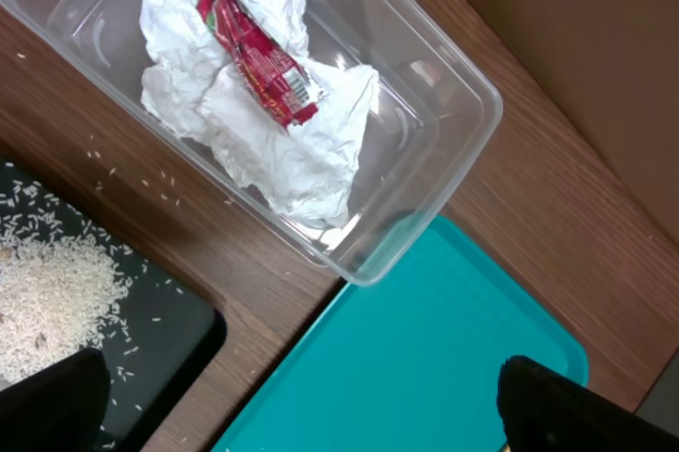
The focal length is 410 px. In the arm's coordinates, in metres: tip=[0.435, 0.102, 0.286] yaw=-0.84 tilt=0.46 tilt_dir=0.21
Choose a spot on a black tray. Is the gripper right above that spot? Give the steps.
Black tray: pixel (180, 340)
Spot straight below the gripper: (229, 242)
Offset right in the picture ≈ -0.045 m
Offset up in the picture ≈ -0.091 m
Picture right, in the arm's axes = (cos(yaw), sin(yaw)) = (cos(-0.84), sin(-0.84)) = (0.667, -0.745)
Picture up, in the arm's axes = (-sin(yaw), cos(yaw)) = (0.745, 0.667)
Move = offset right * picture right + offset up * picture up = -0.045 * (0.667, -0.745) + (-0.091) * (0.745, 0.667) = (-0.098, -0.027) m
Target = tip + move = (0.435, 0.102) + (-0.098, -0.027) = (0.337, 0.075) m
Length of the move = sqrt((-0.098)^2 + (-0.027)^2) = 0.102 m
Lined up (within 0.02 m)? 0.102 >= 0.02, so no
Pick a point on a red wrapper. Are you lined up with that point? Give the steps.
Red wrapper: pixel (277, 79)
Spot straight below the gripper: (229, 242)
Offset right in the picture ≈ 0.037 m
Offset up in the picture ≈ 0.140 m
Picture right, in the arm's axes = (cos(yaw), sin(yaw)) = (cos(-0.84), sin(-0.84)) = (0.667, -0.745)
Picture up, in the arm's axes = (-sin(yaw), cos(yaw)) = (0.745, 0.667)
Move = offset right * picture right + offset up * picture up = 0.037 * (0.667, -0.745) + 0.140 * (0.745, 0.667) = (0.129, 0.066) m
Target = tip + move = (0.435, 0.102) + (0.129, 0.066) = (0.564, 0.168) m
Length of the move = sqrt(0.129^2 + 0.066^2) = 0.145 m
Lined up (within 0.02 m)? 0.145 >= 0.02, so no
